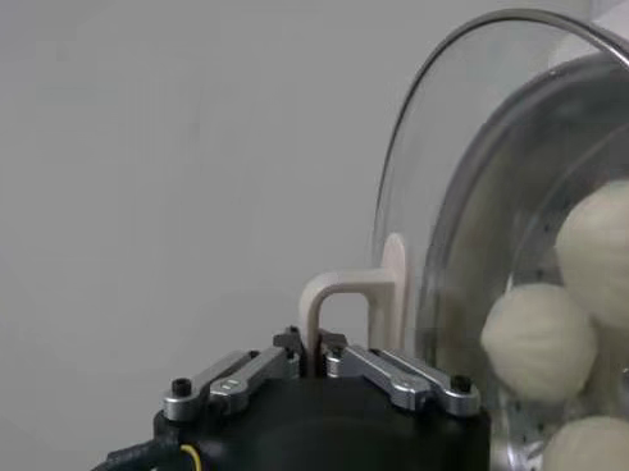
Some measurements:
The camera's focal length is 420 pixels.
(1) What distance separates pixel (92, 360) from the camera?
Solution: 0.488 metres
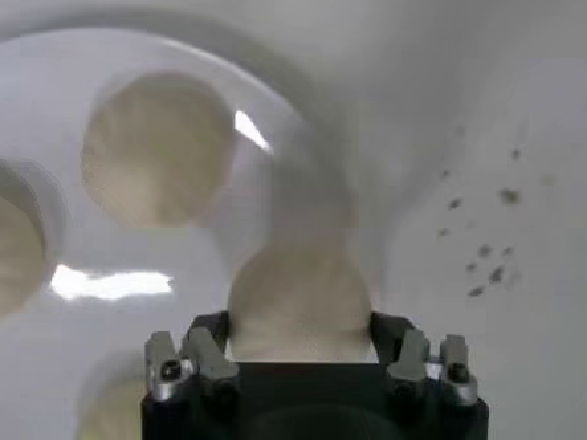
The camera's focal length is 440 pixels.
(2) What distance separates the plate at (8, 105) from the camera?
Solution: 0.252 metres
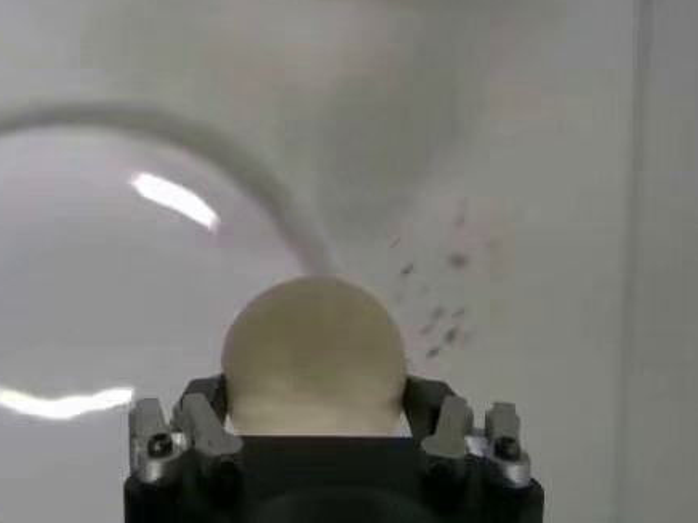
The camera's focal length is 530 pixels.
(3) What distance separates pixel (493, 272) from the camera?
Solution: 0.414 metres
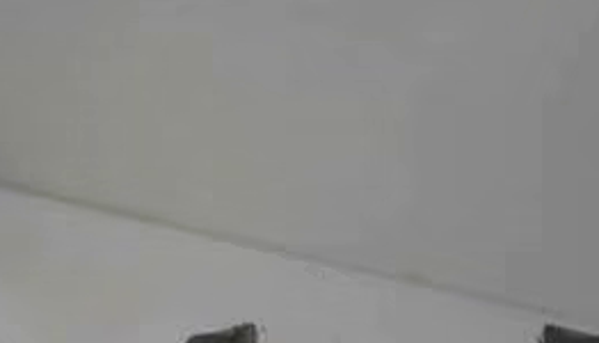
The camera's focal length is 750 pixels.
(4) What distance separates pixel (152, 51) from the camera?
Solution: 0.590 metres
